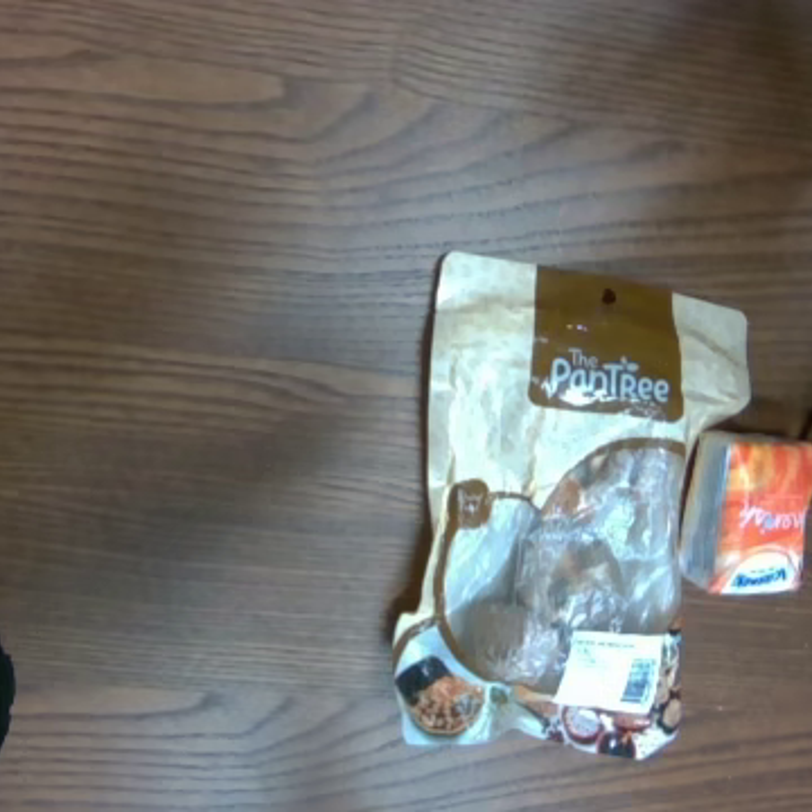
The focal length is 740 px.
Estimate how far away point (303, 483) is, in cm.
34.0
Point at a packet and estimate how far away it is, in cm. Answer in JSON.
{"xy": [587, 364], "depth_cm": 32.0}
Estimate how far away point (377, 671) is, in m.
0.357
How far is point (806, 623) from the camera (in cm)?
38.2
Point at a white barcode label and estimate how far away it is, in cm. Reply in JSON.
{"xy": [612, 668], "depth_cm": 33.6}
